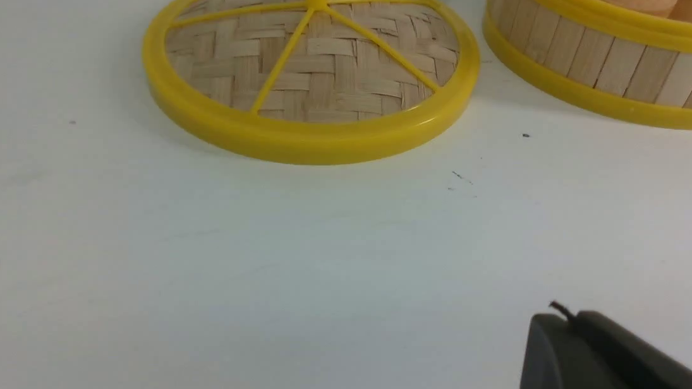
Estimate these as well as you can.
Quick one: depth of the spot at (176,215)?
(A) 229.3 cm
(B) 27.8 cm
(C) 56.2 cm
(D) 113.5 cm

(B) 27.8 cm

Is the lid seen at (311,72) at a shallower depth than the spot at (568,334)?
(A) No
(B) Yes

(A) No

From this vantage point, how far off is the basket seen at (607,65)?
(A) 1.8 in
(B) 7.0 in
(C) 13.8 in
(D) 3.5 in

(C) 13.8 in

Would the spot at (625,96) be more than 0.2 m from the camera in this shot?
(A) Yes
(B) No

(A) Yes

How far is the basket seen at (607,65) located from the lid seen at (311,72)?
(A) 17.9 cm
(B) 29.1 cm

(A) 17.9 cm

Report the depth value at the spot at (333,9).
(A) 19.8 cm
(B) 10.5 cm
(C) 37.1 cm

(C) 37.1 cm

